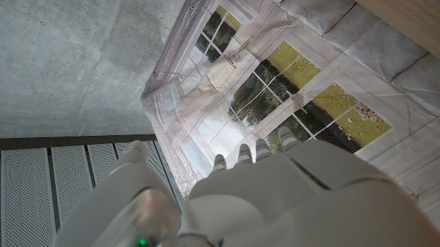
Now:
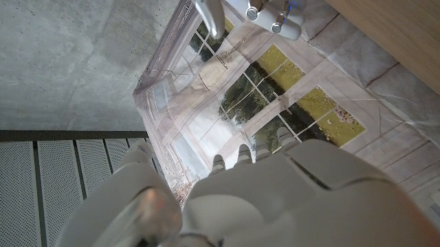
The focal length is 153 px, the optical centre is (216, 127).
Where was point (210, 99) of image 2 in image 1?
[219, 100]
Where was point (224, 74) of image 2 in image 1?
[233, 74]
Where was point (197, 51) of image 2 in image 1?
[204, 52]
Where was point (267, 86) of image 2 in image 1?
[279, 84]
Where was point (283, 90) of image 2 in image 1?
[297, 89]
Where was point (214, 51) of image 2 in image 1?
[222, 51]
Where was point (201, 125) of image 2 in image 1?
[211, 128]
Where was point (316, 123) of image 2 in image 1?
[335, 122]
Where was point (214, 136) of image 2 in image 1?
[225, 138]
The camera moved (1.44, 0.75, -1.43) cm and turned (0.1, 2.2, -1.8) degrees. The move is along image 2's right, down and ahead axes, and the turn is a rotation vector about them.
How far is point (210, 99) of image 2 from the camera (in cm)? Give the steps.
In image 1: (219, 100)
Lens distortion: small
Without the rotation = (219, 100) rotated by (-0.1, -2.2, 1.8) degrees = (214, 100)
Disparity in x = 214 - 210 = 4 px, too small to triangulate
Depth ≈ 58.2 cm
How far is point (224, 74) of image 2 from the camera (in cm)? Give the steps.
In image 1: (233, 74)
Lens distortion: small
Without the rotation = (233, 74) rotated by (-0.1, -2.2, 1.8) degrees = (229, 75)
Disparity in x = 229 - 224 = 5 px, too small to triangulate
Depth ≈ 57.1 cm
